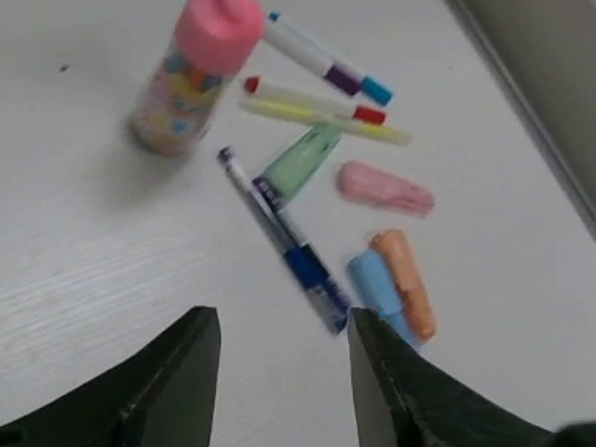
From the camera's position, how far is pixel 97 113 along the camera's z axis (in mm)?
407

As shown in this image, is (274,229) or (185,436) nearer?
(185,436)

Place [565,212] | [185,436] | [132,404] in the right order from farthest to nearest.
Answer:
1. [565,212]
2. [185,436]
3. [132,404]

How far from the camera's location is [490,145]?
1.922 feet

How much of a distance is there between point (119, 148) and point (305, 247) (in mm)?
139

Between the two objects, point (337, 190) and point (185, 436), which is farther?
point (337, 190)

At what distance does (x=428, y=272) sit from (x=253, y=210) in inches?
5.88

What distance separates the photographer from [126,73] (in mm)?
430

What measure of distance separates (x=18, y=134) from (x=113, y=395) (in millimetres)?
329

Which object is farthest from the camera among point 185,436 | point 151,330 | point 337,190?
point 337,190

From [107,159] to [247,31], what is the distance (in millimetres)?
133

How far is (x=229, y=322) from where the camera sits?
0.388 m

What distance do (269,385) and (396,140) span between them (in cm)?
24.4

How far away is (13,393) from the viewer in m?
0.316

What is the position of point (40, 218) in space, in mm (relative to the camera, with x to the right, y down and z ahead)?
(-149, -3, 361)

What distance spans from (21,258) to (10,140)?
7.5 centimetres

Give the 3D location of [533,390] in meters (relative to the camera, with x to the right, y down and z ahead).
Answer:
(0.186, 0.132, 0.482)

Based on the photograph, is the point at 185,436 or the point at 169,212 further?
the point at 169,212

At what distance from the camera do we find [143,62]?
441 millimetres

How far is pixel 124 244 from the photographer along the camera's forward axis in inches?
14.88

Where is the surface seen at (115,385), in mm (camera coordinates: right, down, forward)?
(-28, 25, 95)

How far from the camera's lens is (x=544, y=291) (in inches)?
21.11

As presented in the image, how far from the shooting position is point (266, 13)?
51.9 centimetres
